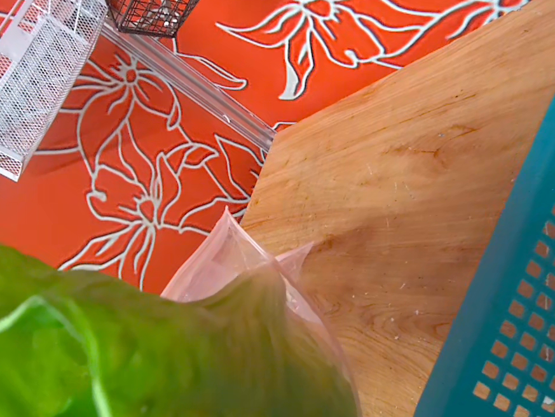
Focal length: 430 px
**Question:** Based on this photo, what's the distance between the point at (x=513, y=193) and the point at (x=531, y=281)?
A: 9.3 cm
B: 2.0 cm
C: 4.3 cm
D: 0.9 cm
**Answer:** C

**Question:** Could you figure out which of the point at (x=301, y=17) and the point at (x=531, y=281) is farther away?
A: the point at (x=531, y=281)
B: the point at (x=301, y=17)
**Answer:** B

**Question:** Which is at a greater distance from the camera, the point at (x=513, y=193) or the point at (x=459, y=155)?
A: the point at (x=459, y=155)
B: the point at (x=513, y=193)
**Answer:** A

